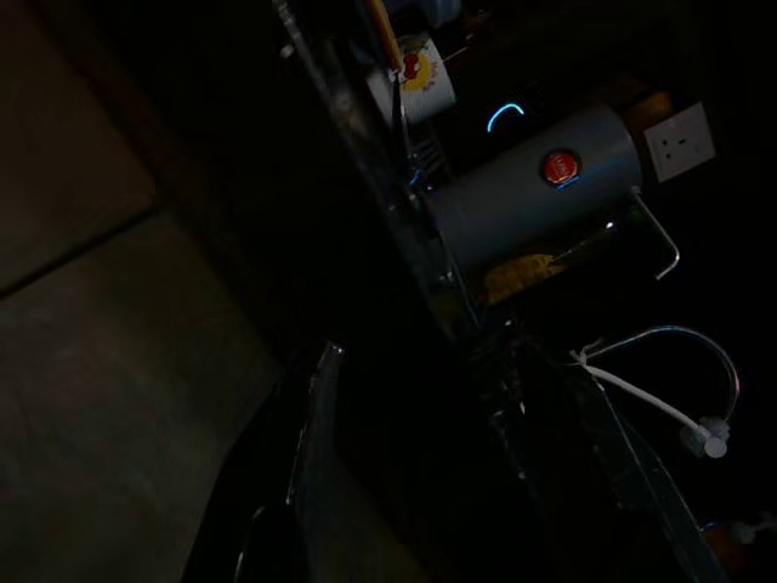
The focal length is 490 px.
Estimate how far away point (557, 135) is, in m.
0.63
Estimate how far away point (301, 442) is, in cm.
7.7
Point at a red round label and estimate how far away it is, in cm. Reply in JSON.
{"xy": [560, 167], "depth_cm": 62.2}
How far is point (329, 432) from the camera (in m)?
0.09
